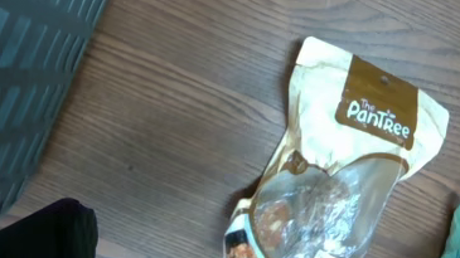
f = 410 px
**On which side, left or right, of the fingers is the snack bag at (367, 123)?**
right

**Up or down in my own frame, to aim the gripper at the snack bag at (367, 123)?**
down

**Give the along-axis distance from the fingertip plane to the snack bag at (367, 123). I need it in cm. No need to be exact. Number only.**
21

